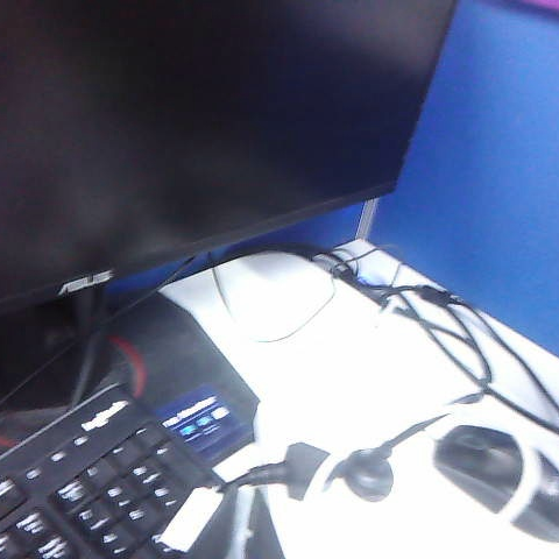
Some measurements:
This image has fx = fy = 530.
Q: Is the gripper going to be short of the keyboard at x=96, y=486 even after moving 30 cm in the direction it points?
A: No
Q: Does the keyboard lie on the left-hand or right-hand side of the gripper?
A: Left
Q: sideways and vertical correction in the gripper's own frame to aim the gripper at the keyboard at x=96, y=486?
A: Left 11.2 cm, down 18.2 cm
